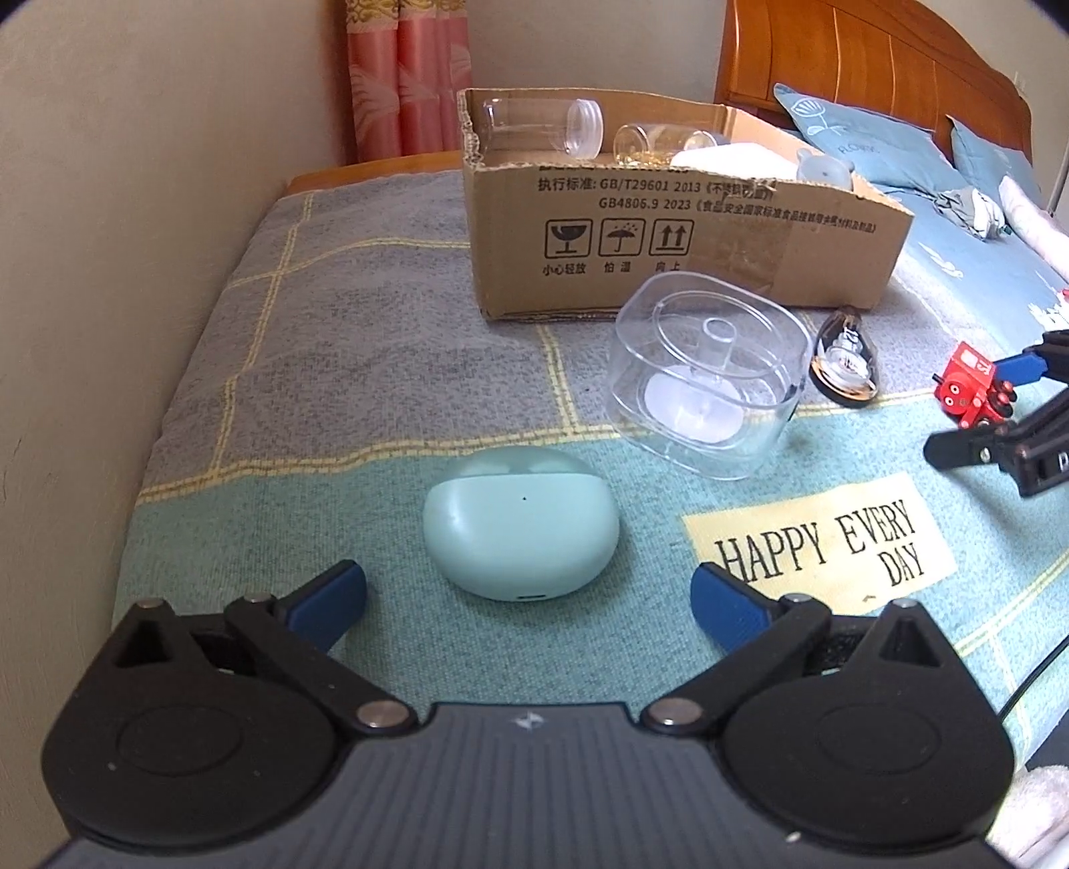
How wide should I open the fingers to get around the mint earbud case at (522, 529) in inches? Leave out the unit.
2.4
